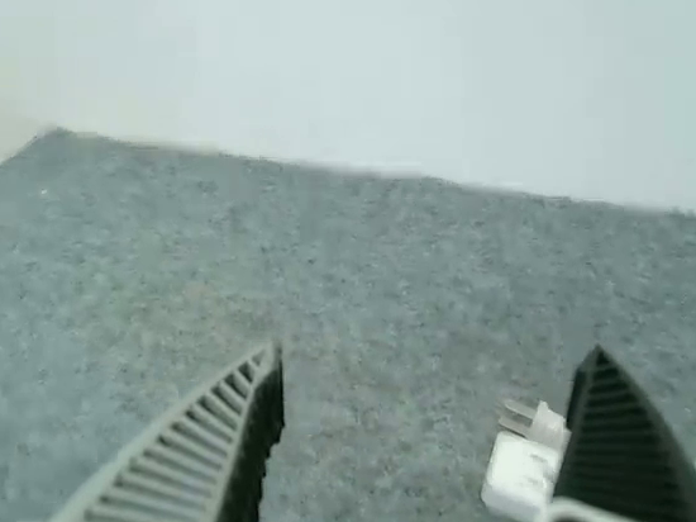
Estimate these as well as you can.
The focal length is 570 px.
Depth to the surface at 518,10, please. No need to be exact.
Answer: 39 centimetres
Depth to the surface at 409,279, please. No need to be exact.
Answer: 38 centimetres
Depth to the surface at 621,118, please. No need to be exact.
Answer: 41 centimetres
Depth to the surface at 157,441, please. No need to be exact.
Answer: 9 centimetres
Depth to the surface at 262,233, please. No need to be exact.
Answer: 41 centimetres
Depth to the surface at 599,63, please. No need to be exact.
Answer: 40 centimetres
